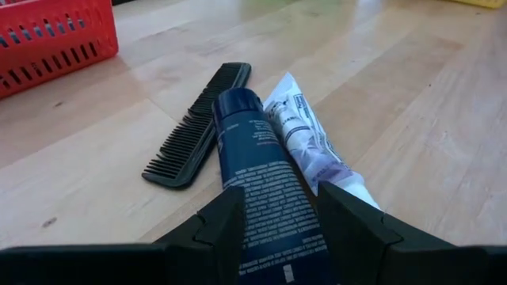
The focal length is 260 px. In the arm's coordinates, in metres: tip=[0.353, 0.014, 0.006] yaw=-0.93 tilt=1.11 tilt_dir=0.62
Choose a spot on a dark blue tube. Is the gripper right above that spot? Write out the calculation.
Dark blue tube: at (257, 158)
Spot straight below the gripper: (279, 191)
Gap right in the picture ~ -0.009 m
Gap up in the picture ~ 0.014 m
Picture right, in the arm's axes = (cos(yaw), sin(yaw)) = (cos(-0.93), sin(-0.93)) = (0.598, -0.802)
Picture up, in the arm's axes = (-sin(yaw), cos(yaw)) = (0.802, 0.598)
Move = gap right * picture right + gap up * picture up = -0.009 * (0.598, -0.802) + 0.014 * (0.802, 0.598) = (0.006, 0.016) m
Target = tip + move = (0.353, 0.014) + (0.006, 0.016) = (0.359, 0.030) m
Length of the move = sqrt(0.006**2 + 0.016**2) = 0.017 m
Lined up (within 0.02 m)? 0.017 < 0.02, so yes
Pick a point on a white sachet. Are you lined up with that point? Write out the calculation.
White sachet: at (305, 138)
Spot straight below the gripper: (279, 191)
Gap right in the picture ~ 0.013 m
Gap up in the picture ~ 0.024 m
Picture right, in the arm's axes = (cos(yaw), sin(yaw)) = (cos(-0.93), sin(-0.93)) = (0.598, -0.802)
Picture up, in the arm's axes = (-sin(yaw), cos(yaw)) = (0.802, 0.598)
Move = gap right * picture right + gap up * picture up = 0.013 * (0.598, -0.802) + 0.024 * (0.802, 0.598) = (0.027, 0.004) m
Target = tip + move = (0.353, 0.014) + (0.027, 0.004) = (0.380, 0.018) m
Length of the move = sqrt(0.027**2 + 0.004**2) = 0.027 m
Lined up (within 0.02 m)? 0.027 >= 0.02, so no
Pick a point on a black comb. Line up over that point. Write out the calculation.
Black comb: at (198, 126)
Spot straight below the gripper: (279, 191)
Gap right in the picture ~ -0.046 m
Gap up in the picture ~ 0.058 m
Picture right, in the arm's axes = (cos(yaw), sin(yaw)) = (cos(-0.93), sin(-0.93)) = (0.598, -0.802)
Picture up, in the arm's axes = (-sin(yaw), cos(yaw)) = (0.802, 0.598)
Move = gap right * picture right + gap up * picture up = -0.046 * (0.598, -0.802) + 0.058 * (0.802, 0.598) = (0.019, 0.072) m
Target = tip + move = (0.353, 0.014) + (0.019, 0.072) = (0.372, 0.086) m
Length of the move = sqrt(0.019**2 + 0.072**2) = 0.074 m
Lined up before moving (within 0.02 m)? 0.074 >= 0.02, so no
